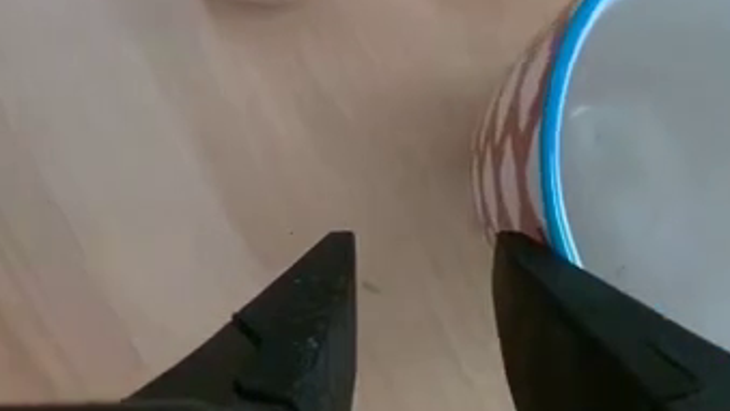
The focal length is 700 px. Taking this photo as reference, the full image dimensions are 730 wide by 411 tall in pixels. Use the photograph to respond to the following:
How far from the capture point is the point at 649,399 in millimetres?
63

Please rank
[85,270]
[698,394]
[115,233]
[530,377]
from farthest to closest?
1. [85,270]
2. [115,233]
3. [530,377]
4. [698,394]

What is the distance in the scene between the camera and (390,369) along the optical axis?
0.201 metres

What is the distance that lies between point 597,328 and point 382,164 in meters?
0.130

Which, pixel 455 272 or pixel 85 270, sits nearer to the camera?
pixel 455 272

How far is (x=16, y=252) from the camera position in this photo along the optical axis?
9.44 inches

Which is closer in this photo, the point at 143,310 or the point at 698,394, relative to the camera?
the point at 698,394

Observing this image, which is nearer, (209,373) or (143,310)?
(209,373)

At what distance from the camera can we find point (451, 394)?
0.662 ft

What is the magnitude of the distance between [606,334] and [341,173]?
132mm

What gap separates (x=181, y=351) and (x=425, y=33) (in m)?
0.114

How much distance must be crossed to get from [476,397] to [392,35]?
0.106 metres

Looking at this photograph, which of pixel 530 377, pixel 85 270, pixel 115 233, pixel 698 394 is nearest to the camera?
pixel 698 394

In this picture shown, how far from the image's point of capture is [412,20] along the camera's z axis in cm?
20.1

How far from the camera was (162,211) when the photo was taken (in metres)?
0.199

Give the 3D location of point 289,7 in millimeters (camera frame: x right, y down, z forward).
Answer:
(-22, -58, 200)

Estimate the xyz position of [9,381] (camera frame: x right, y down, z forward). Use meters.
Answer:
(-0.118, 0.058, 0.240)

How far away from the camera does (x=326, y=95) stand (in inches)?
7.88

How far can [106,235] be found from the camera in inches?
7.82

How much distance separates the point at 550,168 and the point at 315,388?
48 millimetres

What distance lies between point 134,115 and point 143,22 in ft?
0.088

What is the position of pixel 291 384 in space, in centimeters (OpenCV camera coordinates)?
(-0.6, 1.5, 6.3)

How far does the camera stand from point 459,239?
20.2cm
